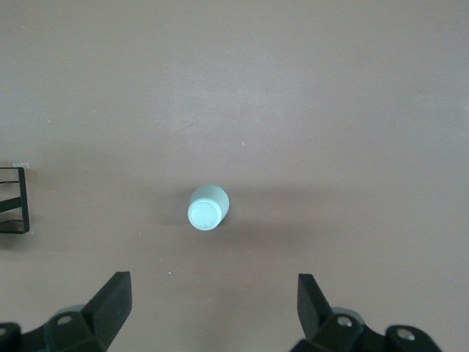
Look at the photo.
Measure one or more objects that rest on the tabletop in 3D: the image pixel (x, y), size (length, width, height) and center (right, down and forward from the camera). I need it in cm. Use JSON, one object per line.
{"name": "light blue cup", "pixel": [209, 204], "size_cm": [6.5, 6.4, 8.5], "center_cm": [-4.3, 5.3, 51.1]}

